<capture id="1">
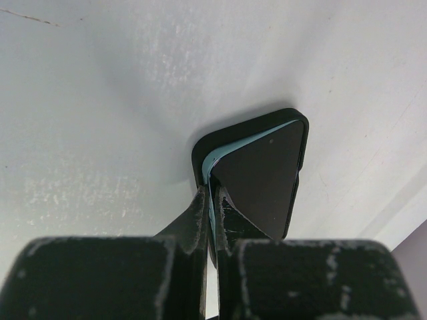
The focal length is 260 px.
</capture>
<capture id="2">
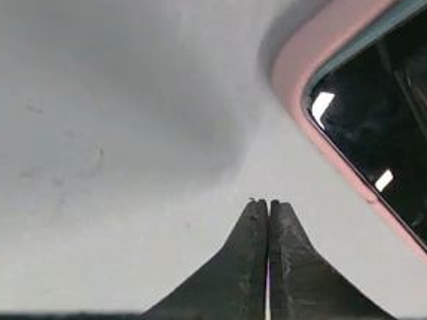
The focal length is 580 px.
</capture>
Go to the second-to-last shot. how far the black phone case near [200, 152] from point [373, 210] They're about 32.5 cm apart.
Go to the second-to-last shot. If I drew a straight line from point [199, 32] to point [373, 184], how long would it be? Approximately 28.1 cm.
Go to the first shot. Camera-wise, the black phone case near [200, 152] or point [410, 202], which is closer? The black phone case near [200, 152] is nearer.
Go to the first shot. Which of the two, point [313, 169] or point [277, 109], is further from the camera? That's point [313, 169].
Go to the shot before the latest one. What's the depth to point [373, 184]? Looks like 29.9 cm.
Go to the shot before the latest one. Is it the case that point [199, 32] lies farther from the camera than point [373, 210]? No.
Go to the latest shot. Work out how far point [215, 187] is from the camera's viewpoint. I'd estimate 15.4 cm.
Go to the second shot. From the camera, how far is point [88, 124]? Its depth is about 12.5 cm.
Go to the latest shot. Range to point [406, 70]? Somewhere near 12.8 cm.
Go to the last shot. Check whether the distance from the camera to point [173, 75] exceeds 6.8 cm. Yes.
